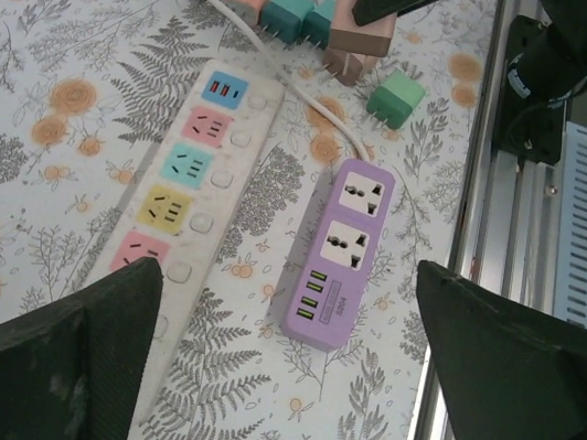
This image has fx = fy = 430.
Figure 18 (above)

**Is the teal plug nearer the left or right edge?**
Right.

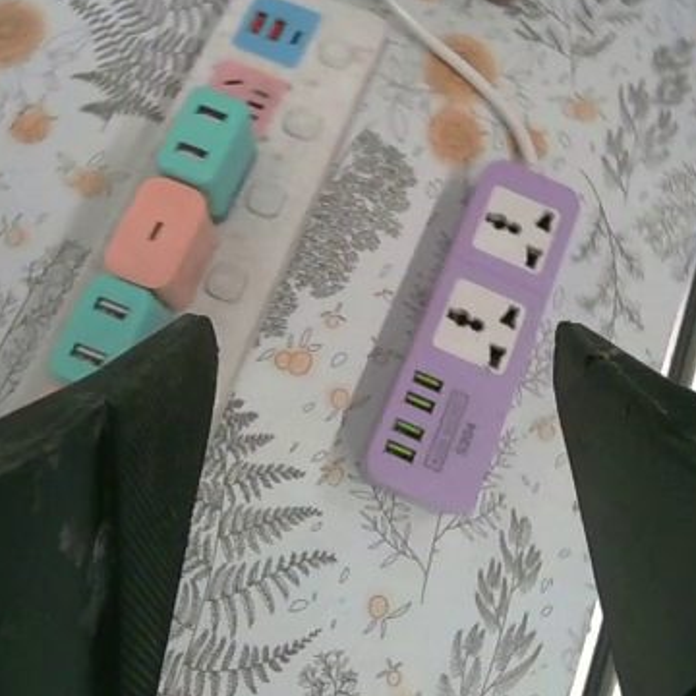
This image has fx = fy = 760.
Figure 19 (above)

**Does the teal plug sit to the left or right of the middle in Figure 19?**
Left.

